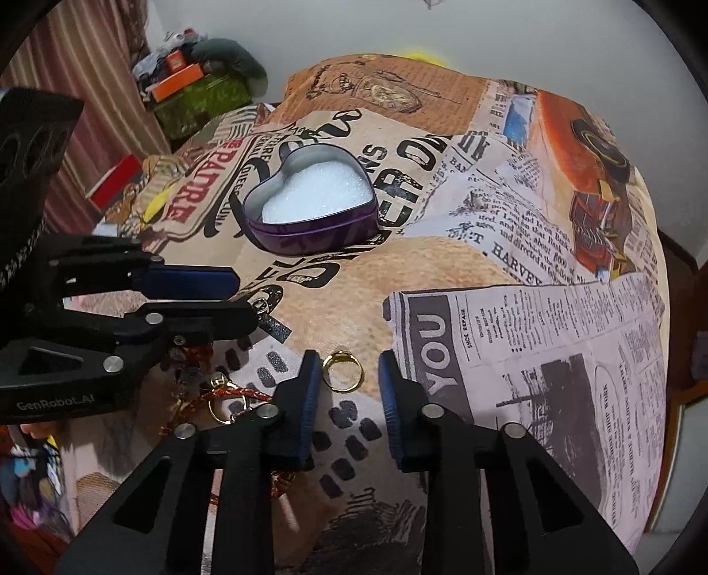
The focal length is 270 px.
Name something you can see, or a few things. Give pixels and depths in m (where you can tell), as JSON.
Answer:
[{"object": "printed cloth", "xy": [531, 309], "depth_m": 0.149}, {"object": "gold ring", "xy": [343, 372]}]

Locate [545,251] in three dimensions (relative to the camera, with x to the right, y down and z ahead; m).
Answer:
(0.159, -0.033, 0.173)

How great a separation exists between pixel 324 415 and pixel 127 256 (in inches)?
4.92

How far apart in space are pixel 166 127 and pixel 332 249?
1.788 meters

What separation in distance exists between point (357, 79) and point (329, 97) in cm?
9.2

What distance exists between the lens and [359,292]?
146 millimetres

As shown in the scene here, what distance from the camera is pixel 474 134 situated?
26.5 cm

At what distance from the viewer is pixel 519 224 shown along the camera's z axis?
0.591 ft

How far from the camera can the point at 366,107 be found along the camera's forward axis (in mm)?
351

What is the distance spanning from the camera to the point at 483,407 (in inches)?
4.37

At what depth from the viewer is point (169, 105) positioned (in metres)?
1.025

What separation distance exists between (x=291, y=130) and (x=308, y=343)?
38.7cm

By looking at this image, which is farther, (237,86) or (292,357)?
(237,86)

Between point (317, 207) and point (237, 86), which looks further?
point (237, 86)

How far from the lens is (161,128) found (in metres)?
1.217

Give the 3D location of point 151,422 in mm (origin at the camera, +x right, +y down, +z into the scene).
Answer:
(-97, 65, 100)

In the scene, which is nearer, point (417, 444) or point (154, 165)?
point (417, 444)

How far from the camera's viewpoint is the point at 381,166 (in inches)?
9.21
